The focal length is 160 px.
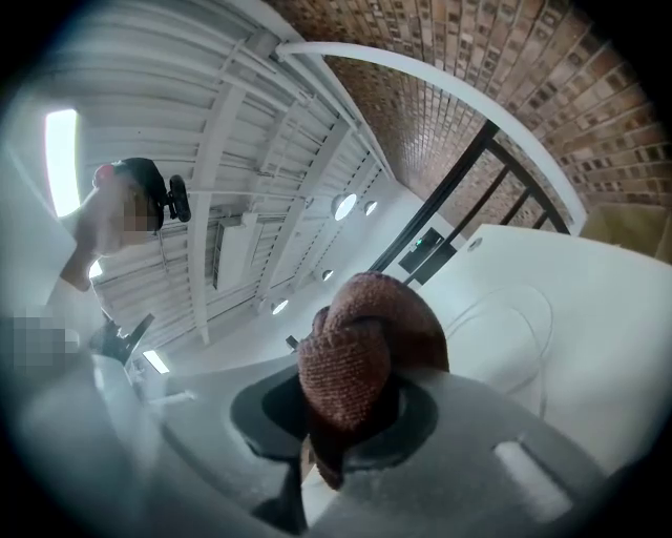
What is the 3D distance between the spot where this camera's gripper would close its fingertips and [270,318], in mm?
5502

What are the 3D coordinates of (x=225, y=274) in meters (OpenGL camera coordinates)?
(-1.910, -0.051, -2.352)

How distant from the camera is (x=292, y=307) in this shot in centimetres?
570.1

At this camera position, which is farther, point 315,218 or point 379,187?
point 379,187

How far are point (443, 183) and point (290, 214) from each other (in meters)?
2.919

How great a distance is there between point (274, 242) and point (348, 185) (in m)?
2.576

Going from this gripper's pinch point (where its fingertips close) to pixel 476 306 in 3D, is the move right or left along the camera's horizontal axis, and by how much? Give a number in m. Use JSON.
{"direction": "right", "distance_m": 0.280}

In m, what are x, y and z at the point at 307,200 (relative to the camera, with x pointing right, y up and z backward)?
(-0.505, 1.152, -2.405)

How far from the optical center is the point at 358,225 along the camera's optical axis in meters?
5.813

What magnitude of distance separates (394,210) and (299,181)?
3.713 m

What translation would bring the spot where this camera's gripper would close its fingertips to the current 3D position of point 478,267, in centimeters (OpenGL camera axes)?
(36.6, 6.4, -22.5)

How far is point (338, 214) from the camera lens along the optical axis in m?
2.457

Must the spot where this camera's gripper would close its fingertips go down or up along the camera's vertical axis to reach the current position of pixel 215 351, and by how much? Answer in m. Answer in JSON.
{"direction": "down", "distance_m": 2.036}

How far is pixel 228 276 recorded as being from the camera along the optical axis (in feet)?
8.011

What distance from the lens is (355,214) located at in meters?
5.738

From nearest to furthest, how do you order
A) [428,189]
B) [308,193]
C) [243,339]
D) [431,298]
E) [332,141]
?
[431,298] < [332,141] < [308,193] < [428,189] < [243,339]

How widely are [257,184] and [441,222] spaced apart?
5.756 metres

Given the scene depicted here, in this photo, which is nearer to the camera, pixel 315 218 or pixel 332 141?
pixel 332 141

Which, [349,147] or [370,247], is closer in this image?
[349,147]

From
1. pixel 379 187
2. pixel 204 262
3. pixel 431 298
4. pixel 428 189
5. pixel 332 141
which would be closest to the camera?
pixel 431 298

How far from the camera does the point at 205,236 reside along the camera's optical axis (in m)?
1.587

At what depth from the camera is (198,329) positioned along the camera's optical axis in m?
2.834

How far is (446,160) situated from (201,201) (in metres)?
2.697

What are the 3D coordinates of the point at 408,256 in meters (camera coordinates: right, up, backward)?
(2.741, 0.577, -5.874)

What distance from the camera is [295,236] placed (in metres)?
4.091

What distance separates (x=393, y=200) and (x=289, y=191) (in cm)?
387.6

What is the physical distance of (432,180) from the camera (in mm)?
2397
